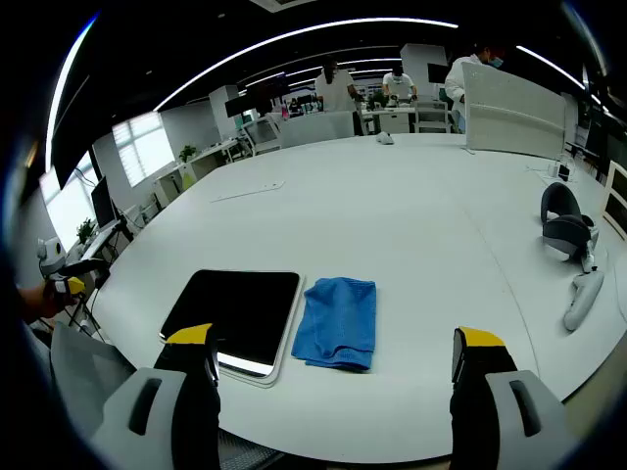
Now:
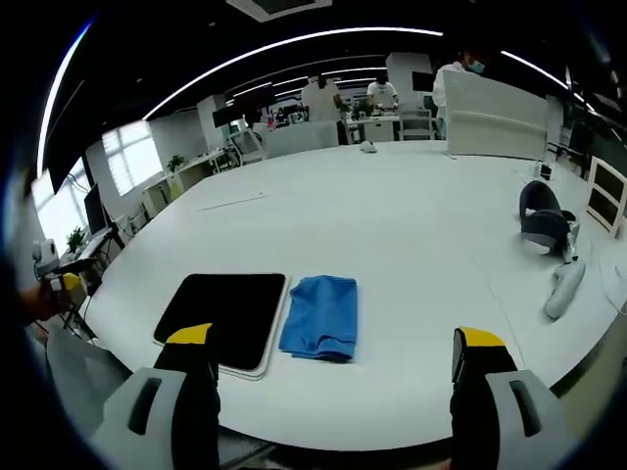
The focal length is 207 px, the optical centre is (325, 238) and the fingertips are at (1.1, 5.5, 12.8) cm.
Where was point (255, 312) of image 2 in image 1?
[267, 314]
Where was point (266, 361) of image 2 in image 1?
[278, 368]
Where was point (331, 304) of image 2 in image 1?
[349, 308]
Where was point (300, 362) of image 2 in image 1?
[314, 370]
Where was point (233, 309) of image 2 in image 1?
[244, 309]
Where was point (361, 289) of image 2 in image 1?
[380, 292]
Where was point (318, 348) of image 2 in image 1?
[334, 357]
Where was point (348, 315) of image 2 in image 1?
[366, 322]
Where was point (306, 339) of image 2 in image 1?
[321, 347]
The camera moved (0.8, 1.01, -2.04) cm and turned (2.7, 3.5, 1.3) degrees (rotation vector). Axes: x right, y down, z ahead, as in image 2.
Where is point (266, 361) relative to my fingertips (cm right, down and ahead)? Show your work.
Same point in image 1: (278, 368)
Lens distortion: large, but it has little effect on this depth
With the camera's turn undone = (278, 368) rotated by (-2.7, -3.5, -1.3) degrees = (266, 386)
Shift in y = 386 − 361 = 25 px
Pixels from centre = 386 − 238 = 148 px
Depth = (focal length × move down − pixels from centre × move ahead) ÷ shift = (207 × 1.01 − 148 × (-2.04)) ÷ 25 = (209.07 − (-301.92)) ÷ 25 = 510.99 ÷ 25 = 20.4 cm
Right of the camera ≈ -6.9 cm
Down from the camera ≈ 14.5 cm
Offset = (right, down, depth) − fingertips = (-6.9, 14.5, 20.4) − (1.1, 5.5, 12.8) = (-8.0, 9.0, 7.6) cm
Between the fingers? no
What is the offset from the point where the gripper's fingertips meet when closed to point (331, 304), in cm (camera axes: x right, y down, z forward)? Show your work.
Same point in image 1: (349, 308)
Lens distortion: too large to triangulate
Estimated depth ≈ 23.9 cm
Right of the camera ≈ 0.8 cm
Down from the camera ≈ 7.9 cm
Offset = (right, down, depth) − fingertips = (0.8, 7.9, 23.9) − (1.1, 5.5, 12.8) = (-0.3, 2.4, 11.1) cm
Between the fingers? no
